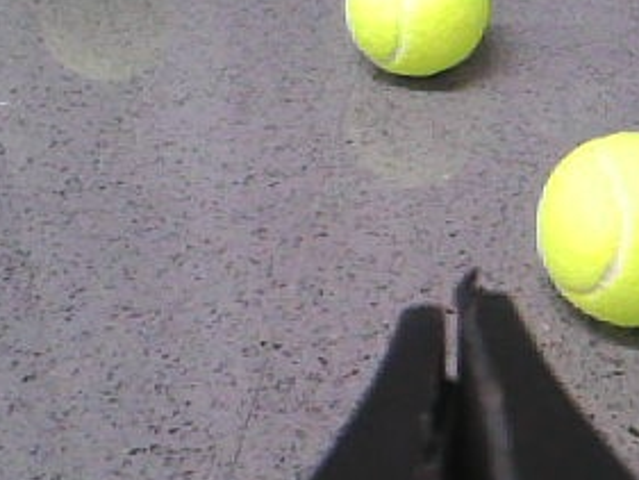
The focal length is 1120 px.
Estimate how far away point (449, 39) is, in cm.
51.5
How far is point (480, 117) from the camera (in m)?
0.512
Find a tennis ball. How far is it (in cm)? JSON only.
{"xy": [633, 230], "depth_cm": 36.5}
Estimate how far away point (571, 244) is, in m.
0.376
